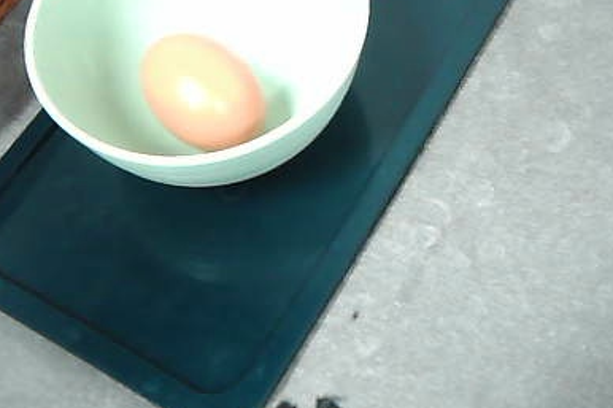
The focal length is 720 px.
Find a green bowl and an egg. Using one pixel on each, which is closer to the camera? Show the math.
Green bowl: pixel (197, 30), depth ≈ 33.3 cm
Egg: pixel (200, 91), depth ≈ 29.0 cm
Compare the depths: 29.0 < 33.3
Closer: egg
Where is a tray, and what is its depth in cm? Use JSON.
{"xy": [213, 304], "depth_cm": 29.3}
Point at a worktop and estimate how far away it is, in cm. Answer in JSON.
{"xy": [609, 270], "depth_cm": 28.6}
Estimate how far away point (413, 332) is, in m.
0.28
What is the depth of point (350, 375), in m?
0.28
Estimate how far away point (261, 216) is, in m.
0.31
